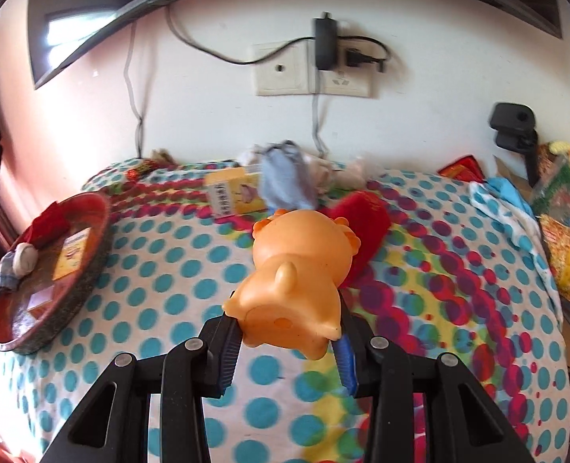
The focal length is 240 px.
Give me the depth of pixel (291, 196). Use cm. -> 24.9
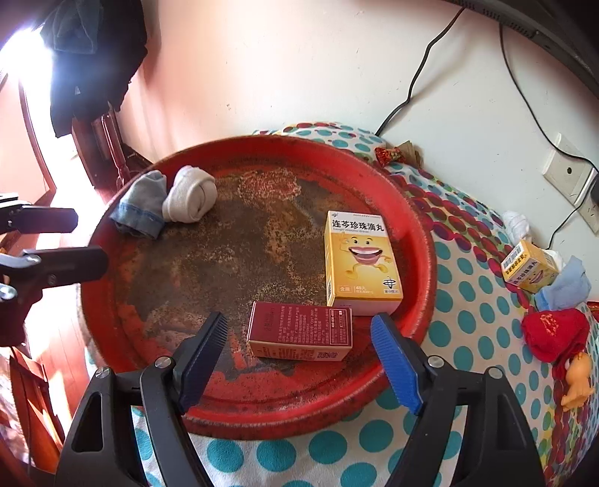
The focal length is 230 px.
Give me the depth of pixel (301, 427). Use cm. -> 8.6
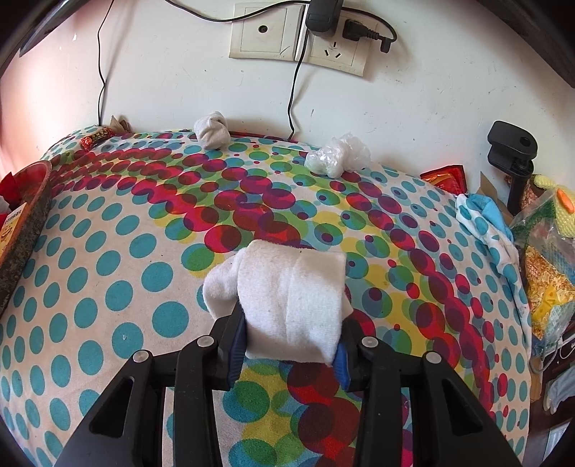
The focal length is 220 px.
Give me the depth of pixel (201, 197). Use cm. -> 19.0
